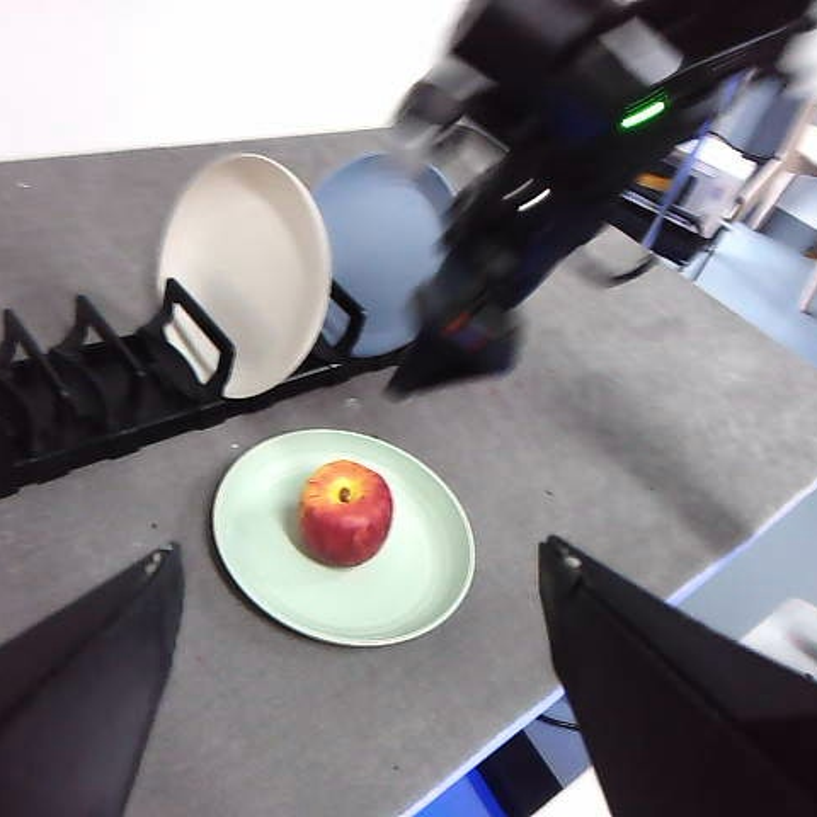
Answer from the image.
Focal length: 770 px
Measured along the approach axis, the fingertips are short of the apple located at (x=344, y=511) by 366 mm.
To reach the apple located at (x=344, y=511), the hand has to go left.
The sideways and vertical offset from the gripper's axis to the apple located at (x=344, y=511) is 13 mm left and 184 mm down.
